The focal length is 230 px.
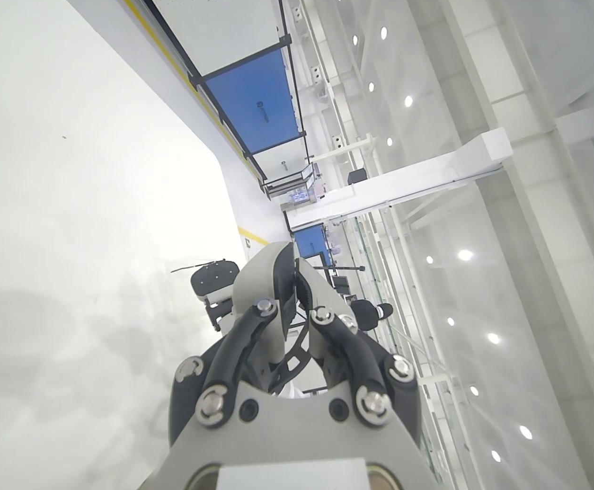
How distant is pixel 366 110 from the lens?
171.29 inches

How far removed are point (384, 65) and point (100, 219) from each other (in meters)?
4.707

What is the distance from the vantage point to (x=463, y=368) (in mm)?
3516

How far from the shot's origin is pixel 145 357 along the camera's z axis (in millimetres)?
238

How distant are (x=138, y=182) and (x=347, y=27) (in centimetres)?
566.3

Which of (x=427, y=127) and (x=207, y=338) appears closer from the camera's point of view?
(x=207, y=338)

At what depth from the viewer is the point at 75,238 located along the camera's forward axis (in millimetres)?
205

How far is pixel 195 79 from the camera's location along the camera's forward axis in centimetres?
200.6

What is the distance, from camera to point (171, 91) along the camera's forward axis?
1691 mm

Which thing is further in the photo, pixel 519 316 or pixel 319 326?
pixel 519 316

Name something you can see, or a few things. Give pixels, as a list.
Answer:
- zip tie (348, 268)

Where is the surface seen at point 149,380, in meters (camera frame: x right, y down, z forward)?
(-0.170, 0.155, 0.233)

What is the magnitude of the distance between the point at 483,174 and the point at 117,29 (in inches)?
129.51

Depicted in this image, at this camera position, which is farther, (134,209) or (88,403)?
(134,209)

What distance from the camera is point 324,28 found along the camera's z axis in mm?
4288

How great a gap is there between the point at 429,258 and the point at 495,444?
3091 mm

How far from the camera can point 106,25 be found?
1.178 meters

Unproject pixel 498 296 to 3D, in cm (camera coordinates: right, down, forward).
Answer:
(252.0, 63.4, 268.3)
